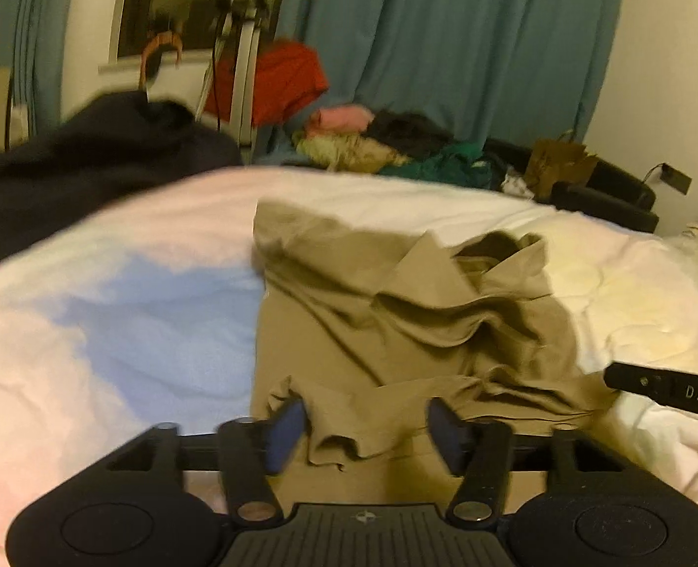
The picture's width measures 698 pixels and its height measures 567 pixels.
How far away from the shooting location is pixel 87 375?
0.197 meters

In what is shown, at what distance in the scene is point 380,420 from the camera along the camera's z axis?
19.7 cm

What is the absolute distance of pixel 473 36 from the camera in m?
1.295

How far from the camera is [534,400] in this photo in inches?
8.53

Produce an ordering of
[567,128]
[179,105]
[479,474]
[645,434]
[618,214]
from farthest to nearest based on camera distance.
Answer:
[567,128], [618,214], [179,105], [645,434], [479,474]

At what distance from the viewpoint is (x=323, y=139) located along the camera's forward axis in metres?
1.215

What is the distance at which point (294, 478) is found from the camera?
0.162 meters

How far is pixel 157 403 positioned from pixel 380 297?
159 mm

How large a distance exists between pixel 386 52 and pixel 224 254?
1.319 metres

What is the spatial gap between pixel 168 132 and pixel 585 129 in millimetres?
2093

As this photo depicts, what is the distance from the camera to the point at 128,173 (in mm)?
373

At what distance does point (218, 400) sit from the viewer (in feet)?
0.671

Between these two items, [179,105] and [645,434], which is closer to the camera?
[645,434]

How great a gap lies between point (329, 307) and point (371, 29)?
1386mm

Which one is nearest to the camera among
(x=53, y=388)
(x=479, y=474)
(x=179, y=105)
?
(x=479, y=474)

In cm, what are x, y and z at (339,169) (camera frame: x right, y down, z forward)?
(-3.3, -36.8, 115.2)

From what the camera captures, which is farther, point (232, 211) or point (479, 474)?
point (232, 211)

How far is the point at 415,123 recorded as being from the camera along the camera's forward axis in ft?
4.181

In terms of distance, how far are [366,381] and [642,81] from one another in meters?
2.043

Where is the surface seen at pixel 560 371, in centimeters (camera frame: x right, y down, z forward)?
(16.5, 6.6, 24.8)

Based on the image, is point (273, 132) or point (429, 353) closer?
point (429, 353)

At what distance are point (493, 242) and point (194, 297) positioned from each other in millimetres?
290

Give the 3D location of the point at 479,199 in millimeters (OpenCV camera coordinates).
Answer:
(221, -148, 596)
